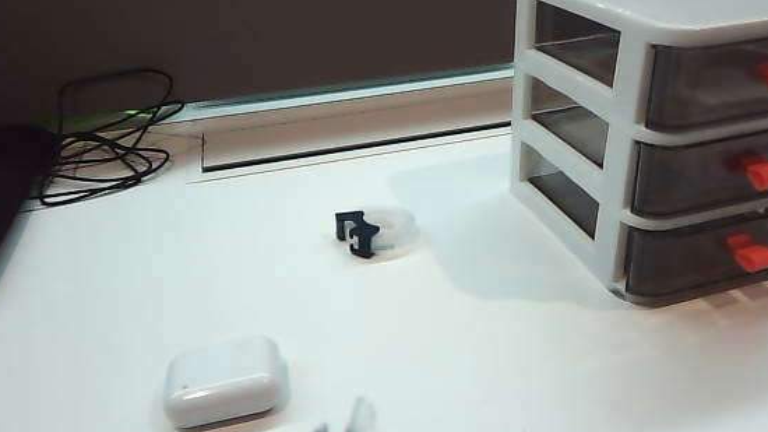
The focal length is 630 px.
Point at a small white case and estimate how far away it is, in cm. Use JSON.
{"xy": [225, 379], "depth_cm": 30.4}
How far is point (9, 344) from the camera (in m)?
0.363
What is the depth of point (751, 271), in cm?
34.7
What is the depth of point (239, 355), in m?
0.315
